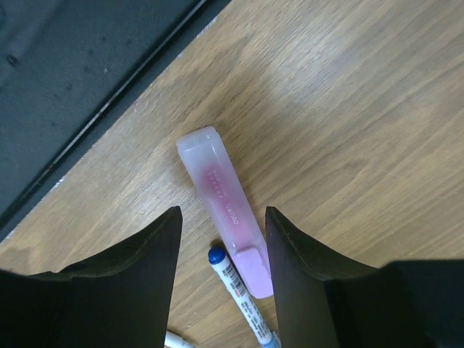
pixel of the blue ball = not in view
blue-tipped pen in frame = yes
